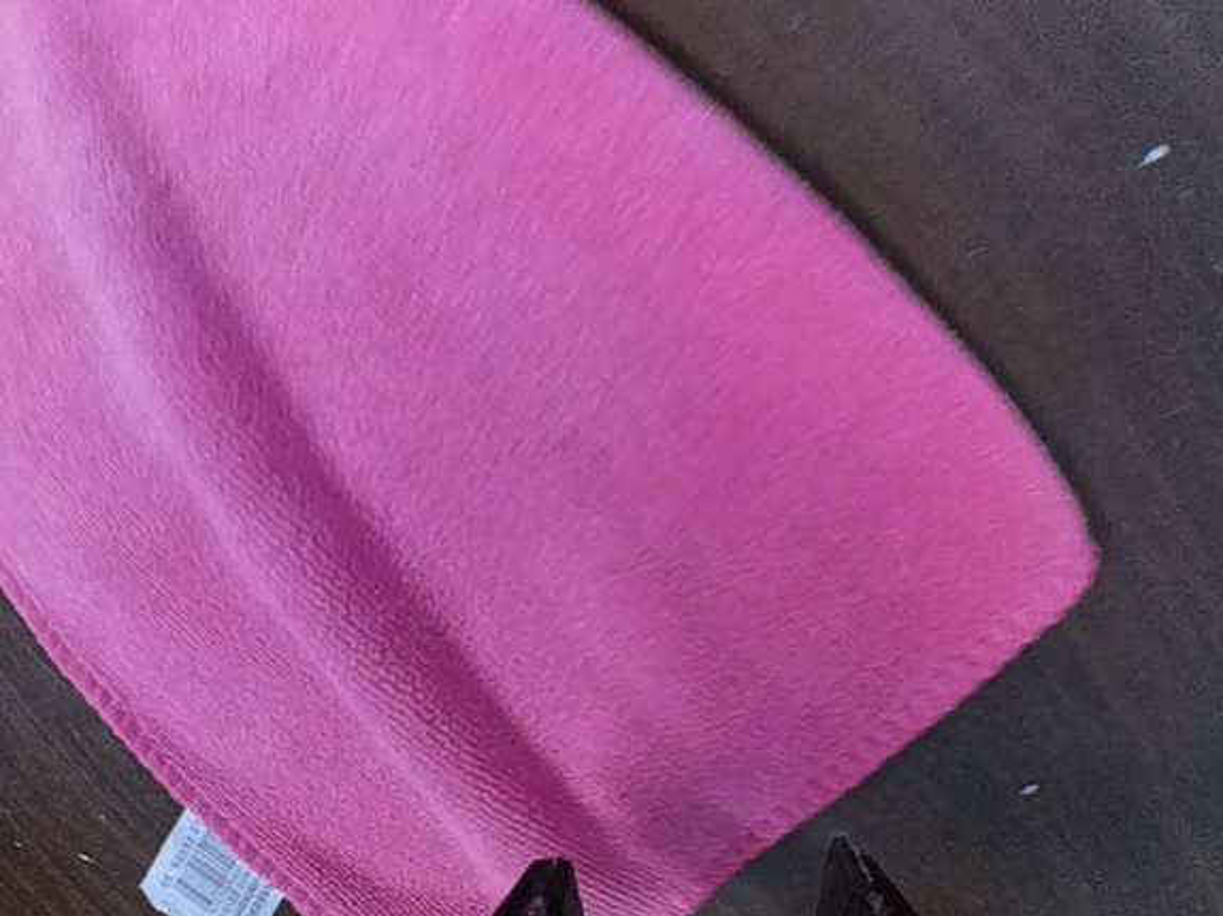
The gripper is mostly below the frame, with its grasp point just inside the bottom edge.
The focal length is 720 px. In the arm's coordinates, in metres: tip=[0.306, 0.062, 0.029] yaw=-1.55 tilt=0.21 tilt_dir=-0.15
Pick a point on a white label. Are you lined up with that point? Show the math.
White label: at (239, 910)
Spot straight below the gripper: (698, 809)
Gap right in the picture ≈ -0.101 m
Gap up in the picture ≈ -0.036 m
Picture right, in the arm's axes = (cos(yaw), sin(yaw)) = (cos(-1.55), sin(-1.55)) = (0.021, -1.000)
Picture up, in the arm's axes = (-sin(yaw), cos(yaw)) = (1.000, 0.021)
Move = gap right * picture right + gap up * picture up = -0.101 * (0.021, -1.000) + (-0.036) * (1.000, 0.021) = (-0.038, 0.100) m
Goal = tip + move = (0.306, 0.062) + (-0.038, 0.100) = (0.268, 0.162) m
Length of the move = sqrt((-0.038)^2 + 0.100^2) = 0.107 m
Lined up (within 0.02 m)? 0.107 >= 0.02, so no
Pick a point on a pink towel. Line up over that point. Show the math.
Pink towel: at (503, 491)
Spot straight below the gripper: (698, 809)
Gap right in the picture ≈ -0.027 m
Gap up in the picture ≈ 0.055 m
Picture right, in the arm's axes = (cos(yaw), sin(yaw)) = (cos(-1.55), sin(-1.55)) = (0.021, -1.000)
Picture up, in the arm's axes = (-sin(yaw), cos(yaw)) = (1.000, 0.021)
Move = gap right * picture right + gap up * picture up = -0.027 * (0.021, -1.000) + 0.055 * (1.000, 0.021) = (0.054, 0.028) m
Goal = tip + move = (0.306, 0.062) + (0.054, 0.028) = (0.360, 0.090) m
Length of the move = sqrt(0.054^2 + 0.028^2) = 0.061 m
Lined up before the move (within 0.02 m)? 0.061 >= 0.02, so no
